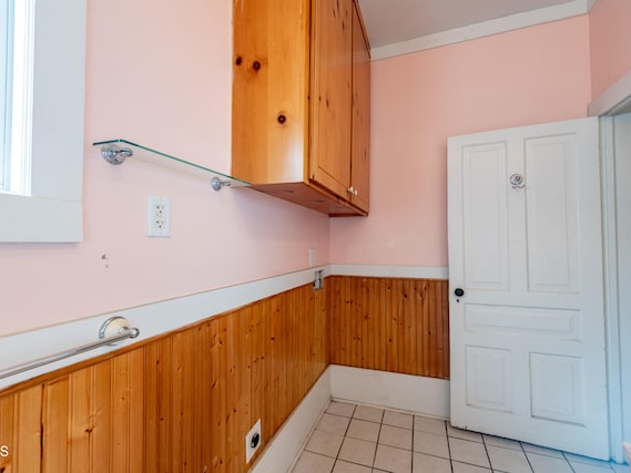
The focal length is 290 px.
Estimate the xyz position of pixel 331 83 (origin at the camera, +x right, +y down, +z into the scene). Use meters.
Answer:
(0.07, -0.69, 1.29)

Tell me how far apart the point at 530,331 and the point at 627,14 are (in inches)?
68.9

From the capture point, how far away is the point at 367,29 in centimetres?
203

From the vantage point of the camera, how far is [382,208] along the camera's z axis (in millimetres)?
2197

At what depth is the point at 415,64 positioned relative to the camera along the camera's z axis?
211 cm

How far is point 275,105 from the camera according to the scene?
1.08 m

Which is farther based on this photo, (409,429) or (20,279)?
(409,429)

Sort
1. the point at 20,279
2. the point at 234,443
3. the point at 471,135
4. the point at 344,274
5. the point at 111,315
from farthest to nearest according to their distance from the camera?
the point at 344,274
the point at 471,135
the point at 234,443
the point at 111,315
the point at 20,279

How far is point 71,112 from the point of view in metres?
0.64

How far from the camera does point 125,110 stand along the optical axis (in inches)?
30.6

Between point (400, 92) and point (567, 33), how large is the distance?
1042mm

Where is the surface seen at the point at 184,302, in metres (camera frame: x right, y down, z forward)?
(-0.41, 0.21, 0.93)

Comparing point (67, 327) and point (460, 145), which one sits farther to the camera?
point (460, 145)

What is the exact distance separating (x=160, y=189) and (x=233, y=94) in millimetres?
529

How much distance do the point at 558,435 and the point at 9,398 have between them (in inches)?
95.1

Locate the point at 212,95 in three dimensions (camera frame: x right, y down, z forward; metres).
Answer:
(-0.37, -0.51, 1.07)

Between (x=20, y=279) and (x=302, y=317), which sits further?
(x=302, y=317)

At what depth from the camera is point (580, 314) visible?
1598 millimetres

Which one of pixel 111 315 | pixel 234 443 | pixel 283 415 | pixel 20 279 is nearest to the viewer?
pixel 20 279

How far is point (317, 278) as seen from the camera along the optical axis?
78.9 inches

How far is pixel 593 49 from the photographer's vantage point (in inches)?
65.5

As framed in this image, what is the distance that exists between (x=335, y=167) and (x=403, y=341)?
1426 millimetres

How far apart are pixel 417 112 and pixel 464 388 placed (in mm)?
1941
